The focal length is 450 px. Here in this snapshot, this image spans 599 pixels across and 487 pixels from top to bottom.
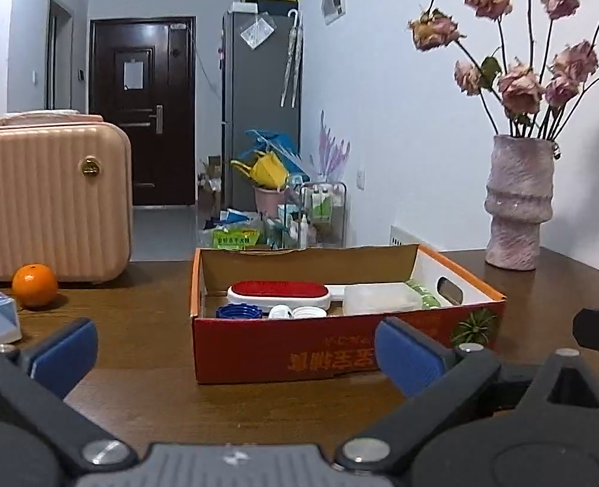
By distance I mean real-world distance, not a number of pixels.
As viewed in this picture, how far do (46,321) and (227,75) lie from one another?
2.842 meters

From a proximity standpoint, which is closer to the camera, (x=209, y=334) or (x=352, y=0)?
(x=209, y=334)

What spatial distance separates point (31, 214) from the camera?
54.6 centimetres

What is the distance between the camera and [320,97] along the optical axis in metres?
2.714

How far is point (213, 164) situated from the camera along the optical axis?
14.226 feet

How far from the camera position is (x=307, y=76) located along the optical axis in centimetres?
297.5

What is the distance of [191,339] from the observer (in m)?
0.490

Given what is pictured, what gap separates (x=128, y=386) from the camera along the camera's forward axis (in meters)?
0.383

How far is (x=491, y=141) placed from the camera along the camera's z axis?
1.146m

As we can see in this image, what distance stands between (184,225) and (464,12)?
3.381 metres

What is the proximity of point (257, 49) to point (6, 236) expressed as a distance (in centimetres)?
282.7

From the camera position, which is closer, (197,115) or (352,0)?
(352,0)

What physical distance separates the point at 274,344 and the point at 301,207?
1.939 metres

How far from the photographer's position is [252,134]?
2.859 meters

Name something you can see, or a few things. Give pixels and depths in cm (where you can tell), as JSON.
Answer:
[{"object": "open red cardboard box", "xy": [299, 351], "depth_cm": 40.8}, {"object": "pink hard case", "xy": [34, 201], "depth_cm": 54.3}, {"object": "clear plastic container", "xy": [380, 298]}, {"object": "blue ring lid", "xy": [239, 309]}, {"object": "red-and-white oblong case", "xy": [278, 293], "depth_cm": 56.1}]

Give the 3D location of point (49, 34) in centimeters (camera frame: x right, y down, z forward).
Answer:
(-207.1, -175.8, 302.3)

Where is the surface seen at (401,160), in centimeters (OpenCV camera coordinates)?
(40.9, -32.1, 171.6)

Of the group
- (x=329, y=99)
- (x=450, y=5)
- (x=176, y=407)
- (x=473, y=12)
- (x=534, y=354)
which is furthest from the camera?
(x=329, y=99)
